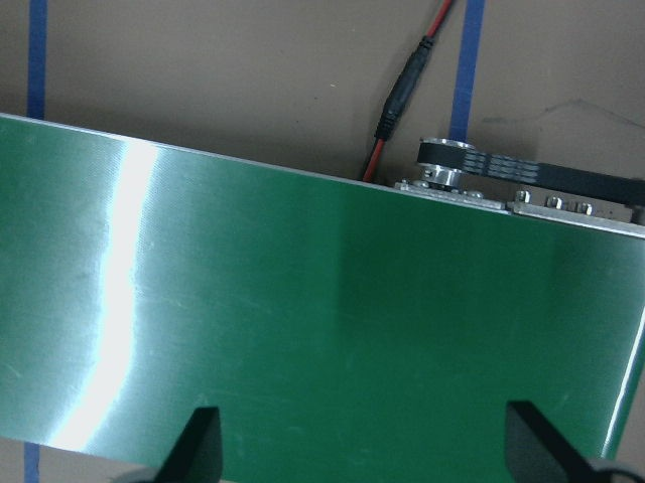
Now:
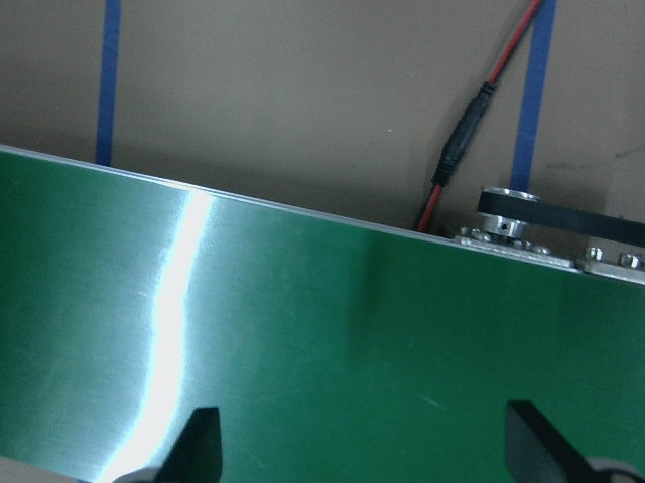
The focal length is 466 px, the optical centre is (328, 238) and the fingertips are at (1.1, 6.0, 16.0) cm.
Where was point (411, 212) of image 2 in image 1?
[356, 167]
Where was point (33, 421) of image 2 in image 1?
out of view
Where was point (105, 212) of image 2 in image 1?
[33, 167]
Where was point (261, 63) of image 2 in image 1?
[200, 16]
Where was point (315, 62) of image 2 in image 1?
[256, 16]
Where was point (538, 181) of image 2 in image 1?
[475, 134]
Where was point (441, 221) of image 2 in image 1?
[384, 174]
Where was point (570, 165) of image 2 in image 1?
[504, 119]
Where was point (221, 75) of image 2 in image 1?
[158, 28]
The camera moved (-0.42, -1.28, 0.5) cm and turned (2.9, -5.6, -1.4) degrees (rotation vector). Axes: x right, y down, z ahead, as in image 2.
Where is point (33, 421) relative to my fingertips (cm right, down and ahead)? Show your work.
Match in image 1: out of view, so can't triangulate
Estimated depth: about 22.3 cm
Right of the camera = (x - centre x) * depth / focal length = (33 - 328) * 22.3 / 466 = -14.1 cm
Down from the camera = (y - centre y) * depth / focal length = (421 - 238) * 22.3 / 466 = 8.8 cm
Offset = (right, down, depth) - fingertips = (-14.1, 8.8, 22.3) - (1.1, 6.0, 16.0) = (-15.2, 2.8, 6.3) cm
If I closed now, would that point be between the fingertips? no
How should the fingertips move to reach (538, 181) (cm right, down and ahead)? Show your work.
Match in image 1: (475, 134)
Lens distortion: small
With the camera's turn undone = (475, 134) rotated by (-2.9, 5.6, 1.4) degrees = (527, 159)
Shift in y = 159 - 181 = -22 px
Pixels from centre = 159 - 238 = -79 px
Depth = (focal length * move down - pixels from centre * move ahead) / shift = (466 * (-1.28) - (-79) * 0.5) / (-22) = (-596.48 - (-39.5)) / (-22) = -556.98 / (-22) = 25.3 cm
Right of the camera = (x - centre x) * depth / focal length = (538 - 328) * 25.3 / 466 = 11.4 cm
Down from the camera = (y - centre y) * depth / focal length = (181 - 238) * 25.3 / 466 = -3.1 cm
Offset = (right, down, depth) - fingertips = (11.4, -3.1, 25.3) - (1.1, 6.0, 16.0) = (10.3, -9.1, 9.3) cm
If I closed now, would that point be between the fingertips? no
